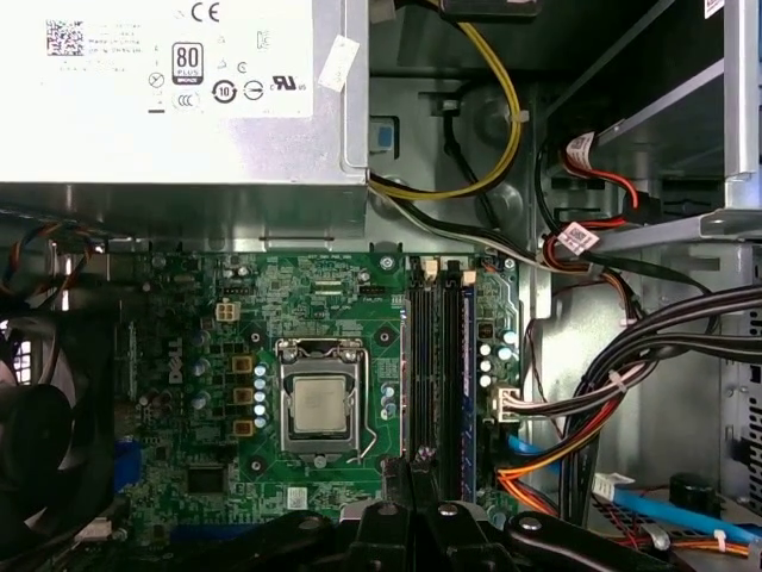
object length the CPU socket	0.067 meters
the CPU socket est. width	0.046 meters
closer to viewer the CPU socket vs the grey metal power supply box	the grey metal power supply box
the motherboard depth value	0.271 meters
